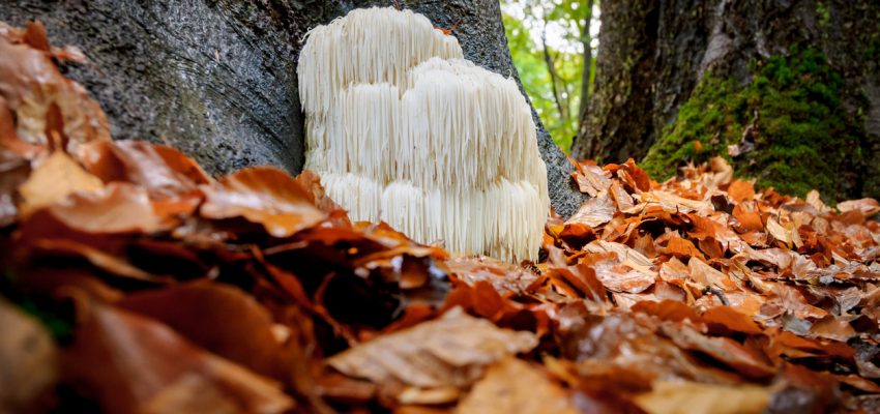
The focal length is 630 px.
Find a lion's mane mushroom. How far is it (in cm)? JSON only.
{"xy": [420, 136], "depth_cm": 44.3}
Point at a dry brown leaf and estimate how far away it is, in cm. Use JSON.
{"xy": [433, 352], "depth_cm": 28.0}
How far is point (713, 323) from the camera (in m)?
0.378
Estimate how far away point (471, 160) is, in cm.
44.7
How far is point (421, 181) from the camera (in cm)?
45.3
